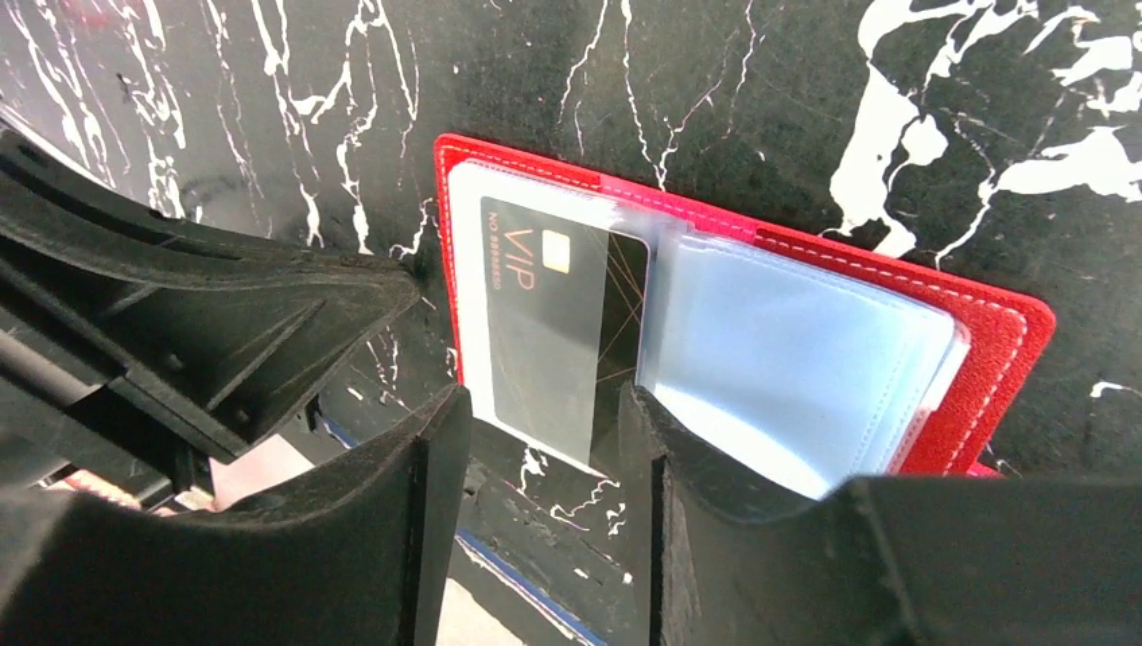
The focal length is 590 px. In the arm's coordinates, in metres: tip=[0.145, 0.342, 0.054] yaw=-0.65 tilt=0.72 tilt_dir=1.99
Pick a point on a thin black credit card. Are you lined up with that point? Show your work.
Thin black credit card: pixel (546, 316)
Where the gripper would land, going straight down: (598, 353)
Error right in the picture ≈ -0.018 m
Error up in the picture ≈ 0.007 m
Picture right, in the arm's axes = (cos(yaw), sin(yaw)) = (cos(-0.65), sin(-0.65)) = (0.796, -0.605)
Picture up, in the arm's axes = (-sin(yaw), cos(yaw)) = (0.605, 0.796)
Move = error right * picture right + error up * picture up = -0.018 * (0.796, -0.605) + 0.007 * (0.605, 0.796) = (-0.010, 0.016) m
Goal = tip + move = (0.145, 0.342) + (-0.010, 0.016) = (0.135, 0.358) m
Distance to move = sqrt((-0.010)^2 + 0.016^2) = 0.019 m
Lined up (within 0.02 m)? 0.019 < 0.02, so yes
